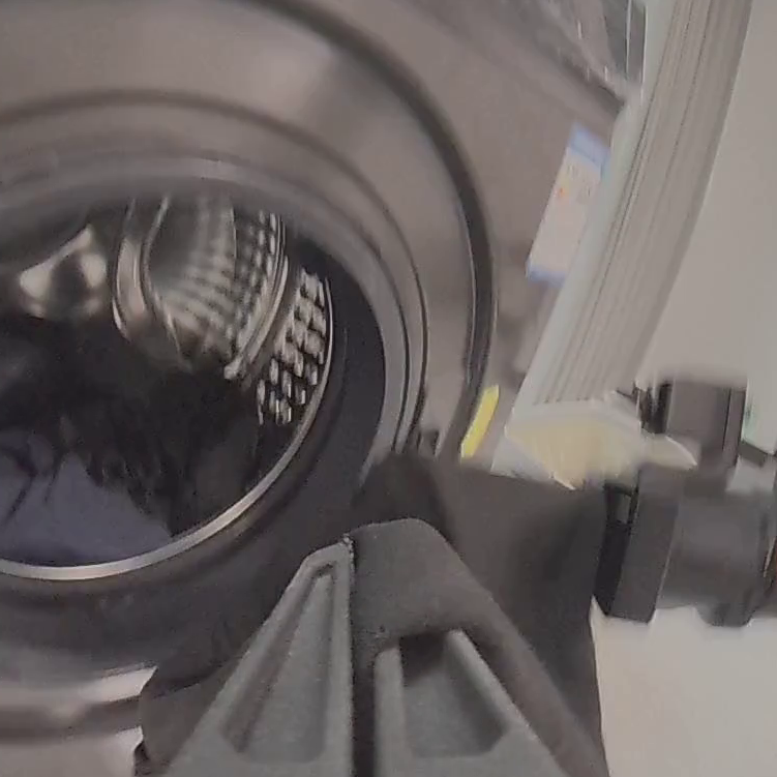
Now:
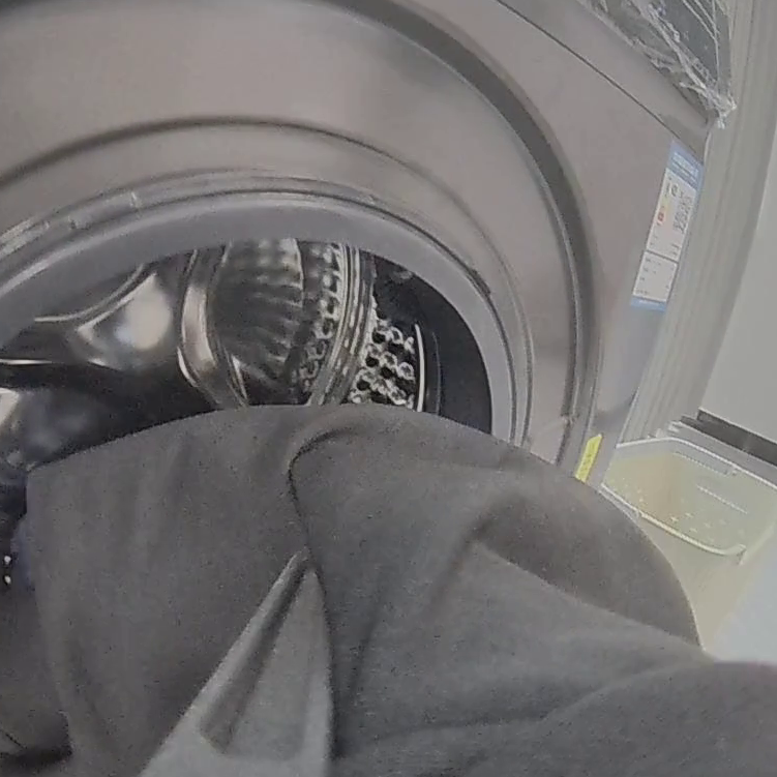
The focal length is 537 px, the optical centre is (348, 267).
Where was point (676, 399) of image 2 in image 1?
[612, 371]
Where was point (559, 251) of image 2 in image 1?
[453, 223]
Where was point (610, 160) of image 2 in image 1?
[507, 142]
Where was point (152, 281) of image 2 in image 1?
[88, 235]
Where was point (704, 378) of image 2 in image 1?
[641, 351]
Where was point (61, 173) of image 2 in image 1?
out of view
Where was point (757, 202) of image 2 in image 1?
[701, 189]
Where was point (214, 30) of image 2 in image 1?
[132, 20]
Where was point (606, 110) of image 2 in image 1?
[504, 96]
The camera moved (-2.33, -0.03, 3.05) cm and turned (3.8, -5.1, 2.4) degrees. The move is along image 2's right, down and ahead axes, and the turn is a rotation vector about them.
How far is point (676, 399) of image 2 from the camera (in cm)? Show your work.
Same point in image 1: (612, 371)
Lens distortion: too large to triangulate
Depth by eye ≈ 187.1 cm
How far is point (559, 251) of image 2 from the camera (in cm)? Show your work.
Same point in image 1: (453, 223)
Lens distortion: too large to triangulate
Depth by eye ≈ 26.9 cm
